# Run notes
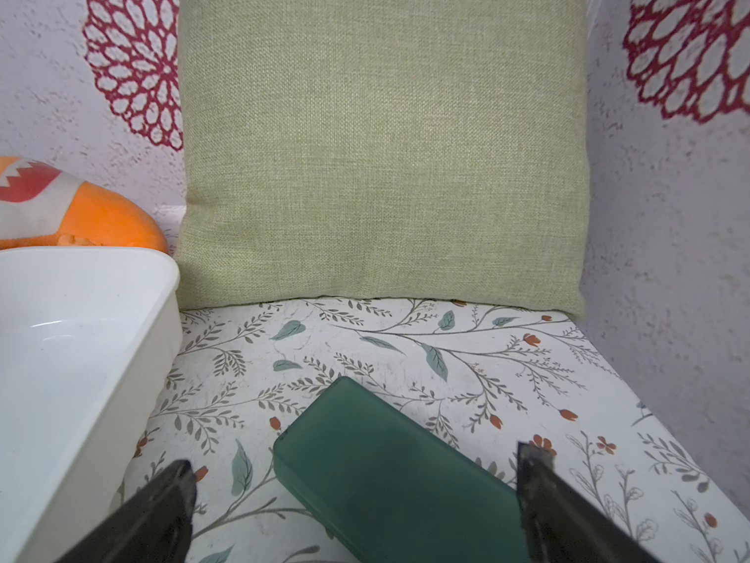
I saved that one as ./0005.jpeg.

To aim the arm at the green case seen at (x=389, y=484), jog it one inch to the right and three inches down.
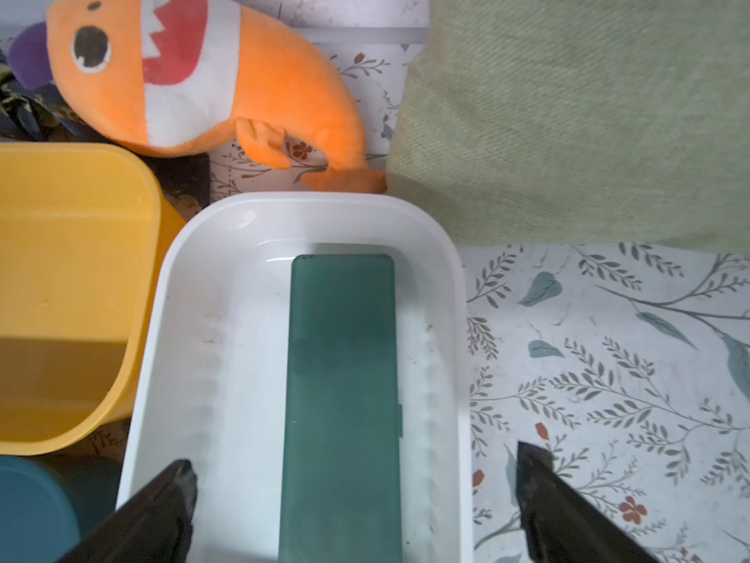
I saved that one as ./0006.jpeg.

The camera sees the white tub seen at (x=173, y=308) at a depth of seven inches.
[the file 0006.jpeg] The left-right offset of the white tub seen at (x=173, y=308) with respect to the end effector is four inches to the left.
